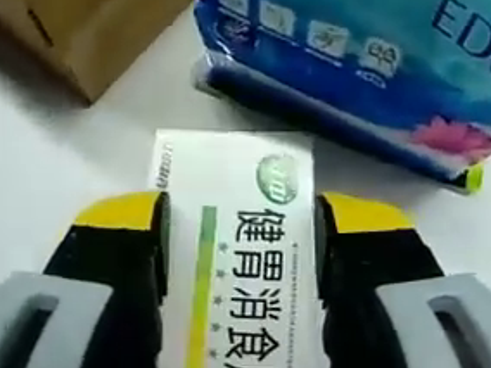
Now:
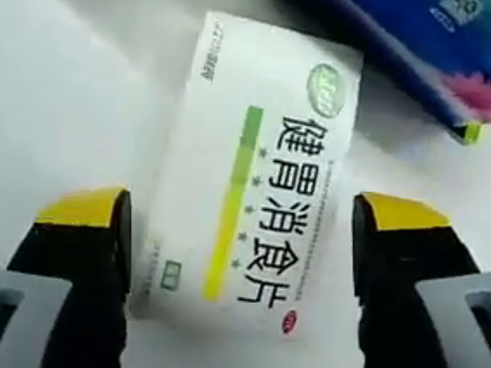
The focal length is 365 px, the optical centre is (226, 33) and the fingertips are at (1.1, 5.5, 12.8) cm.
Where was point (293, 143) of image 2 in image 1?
[252, 234]
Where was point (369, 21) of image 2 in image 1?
[322, 106]
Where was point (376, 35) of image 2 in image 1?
[335, 117]
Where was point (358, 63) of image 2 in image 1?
[308, 145]
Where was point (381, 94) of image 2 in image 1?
[365, 171]
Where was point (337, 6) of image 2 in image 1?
[292, 100]
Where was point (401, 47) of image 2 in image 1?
[360, 120]
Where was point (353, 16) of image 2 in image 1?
[309, 106]
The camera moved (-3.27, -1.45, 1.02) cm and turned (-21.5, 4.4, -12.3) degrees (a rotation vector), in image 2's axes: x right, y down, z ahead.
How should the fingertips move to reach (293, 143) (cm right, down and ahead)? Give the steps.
Match in image 1: (252, 234)
Lens distortion: noticeable, but triangulation still works here
Corrected for the turn = (252, 234) rotated by (21.5, -4.4, 12.3) degrees = (198, 79)
Shift in x = 198 - 293 = -95 px
Pixels from centre = 198 - 226 = -28 px
Depth = (focal length * move right - pixels from centre * move ahead) / shift = (365 * (-3.27) - (-28) * 1.02) / (-95) = (-1193.55 - (-28.56)) / (-95) = -1164.99 / (-95) = 12.3 cm
Right of the camera ≈ 2.4 cm
Down from the camera ≈ 3.9 cm
Offset = (right, down, depth) - fingertips = (2.4, 3.9, 12.3) - (1.1, 5.5, 12.8) = (1.3, -1.6, -0.5) cm
If I closed now, would that point be between the fingertips? maybe
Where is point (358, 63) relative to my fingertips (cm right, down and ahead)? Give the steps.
Match in image 1: (308, 145)
Lens distortion: small
Corrected for the turn = (308, 145) rotated by (21.5, -4.4, 12.3) degrees = (266, 16)
Shift in x = 266 - 358 = -92 px
Pixels from centre = 266 - 226 = 40 px
Depth = (focal length * move right - pixels from centre * move ahead) / shift = (365 * (-3.27) - 40 * 1.02) / (-92) = (-1193.55 - 40.8) / (-92) = -1234.35 / (-92) = 13.4 cm
Right of the camera ≈ 5.1 cm
Down from the camera ≈ 1.1 cm
Offset = (right, down, depth) - fingertips = (5.1, 1.1, 13.4) - (1.1, 5.5, 12.8) = (4.0, -4.4, 0.6) cm
If I closed now, would that point be between the fingertips? no
